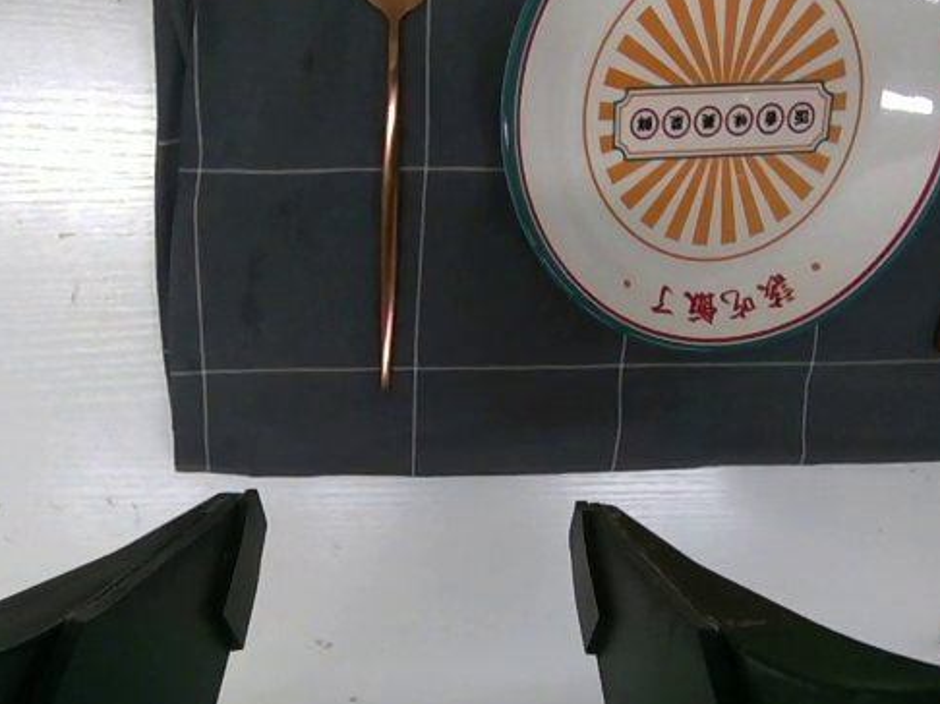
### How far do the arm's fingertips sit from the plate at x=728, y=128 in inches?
10 inches.

